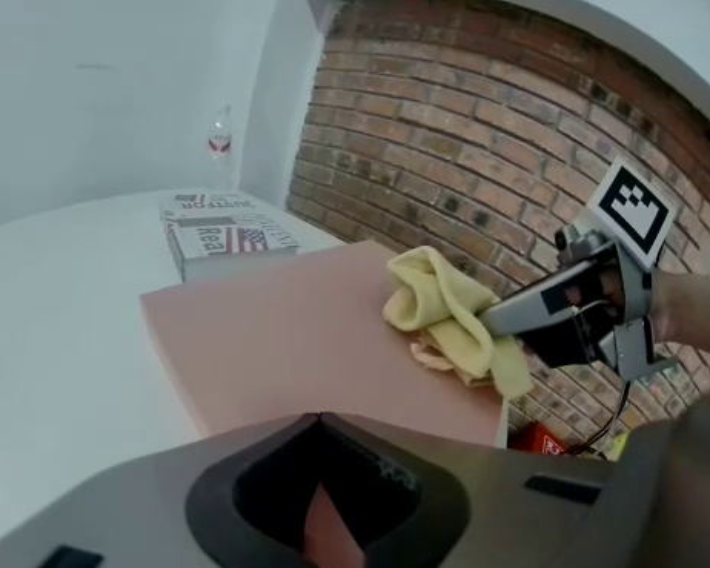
what's the real distance the printed box at pixel (x=222, y=232) to the small bottle at pixel (x=218, y=146)
Options: 639mm | 1095mm | 218mm | 373mm
=> 373mm
In this picture, how far from the camera is the cloth at pixel (x=451, y=315)?
Options: 103mm | 188mm
=> 188mm
If I drew a straight line from the cloth at pixel (x=451, y=315) to the pink board at pixel (x=286, y=338), how long would it be?
Options: 132mm | 258mm
=> 132mm
How far off is the surface at (x=99, y=281) from the surface at (x=242, y=407)?
Options: 124mm | 250mm
=> 250mm
At what distance from the camera does the surface at (x=202, y=387) appear?
Options: 103mm | 48mm
=> 103mm
Give me the direct distance from the surface at (x=268, y=131) to the surface at (x=192, y=387).
Options: 1471mm | 739mm | 371mm | 2929mm
=> 739mm
